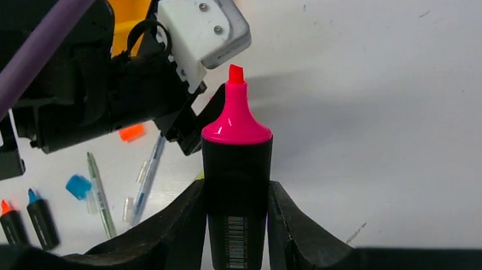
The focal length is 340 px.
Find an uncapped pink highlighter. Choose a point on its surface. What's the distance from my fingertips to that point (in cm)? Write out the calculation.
Where the fingertips would meet: pixel (236, 188), depth ≈ 14.9 cm
Uncapped pink highlighter: pixel (235, 157), depth ≈ 12.8 cm
Ahead = object depth − fingertip depth = 12.8 − 14.9 = -2.1 cm
Right of the fingertips ≈ 0.1 cm
Down from the fingertips ≈ -1.4 cm
Straight-line distance = √(ahead² + right² + down²) = √((-2.1)² + 0.1² + (-1.4)²) = 2.5 cm
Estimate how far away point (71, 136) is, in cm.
23.5
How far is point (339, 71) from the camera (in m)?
0.415
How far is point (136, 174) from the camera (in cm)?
46.3
